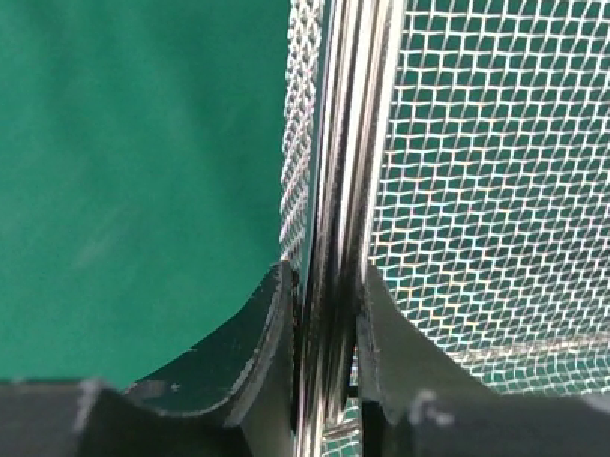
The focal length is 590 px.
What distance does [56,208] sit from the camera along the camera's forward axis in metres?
0.242

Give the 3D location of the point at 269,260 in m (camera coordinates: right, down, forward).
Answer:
(-0.015, 0.014, 0.262)

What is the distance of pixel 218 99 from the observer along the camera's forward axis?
222mm

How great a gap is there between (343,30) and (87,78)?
0.493 feet

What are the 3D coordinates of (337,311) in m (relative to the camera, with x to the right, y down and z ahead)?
(0.007, 0.017, 0.119)

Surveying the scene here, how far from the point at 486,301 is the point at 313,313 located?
14.2 cm

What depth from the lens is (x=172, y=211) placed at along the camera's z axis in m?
0.246

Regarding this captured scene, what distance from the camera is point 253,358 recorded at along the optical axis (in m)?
0.088

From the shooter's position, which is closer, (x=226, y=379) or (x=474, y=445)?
(x=474, y=445)

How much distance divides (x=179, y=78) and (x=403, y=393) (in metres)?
0.173

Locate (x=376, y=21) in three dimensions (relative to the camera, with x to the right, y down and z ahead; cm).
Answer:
(1.1, -3.2, 9.0)

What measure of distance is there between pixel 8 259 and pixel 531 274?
21.8 centimetres

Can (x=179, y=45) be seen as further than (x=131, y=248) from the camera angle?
No

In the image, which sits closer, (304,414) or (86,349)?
(304,414)

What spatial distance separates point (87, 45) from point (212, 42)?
43 millimetres

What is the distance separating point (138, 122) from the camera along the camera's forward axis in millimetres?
225

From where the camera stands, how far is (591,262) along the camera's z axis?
243 mm

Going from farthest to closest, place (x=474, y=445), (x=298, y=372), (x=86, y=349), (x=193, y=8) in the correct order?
(x=86, y=349)
(x=193, y=8)
(x=298, y=372)
(x=474, y=445)

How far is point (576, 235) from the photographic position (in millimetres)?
236

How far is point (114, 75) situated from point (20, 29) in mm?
33

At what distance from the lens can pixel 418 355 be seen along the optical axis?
87mm

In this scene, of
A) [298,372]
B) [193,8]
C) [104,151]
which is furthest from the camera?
[104,151]

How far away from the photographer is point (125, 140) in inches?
9.01
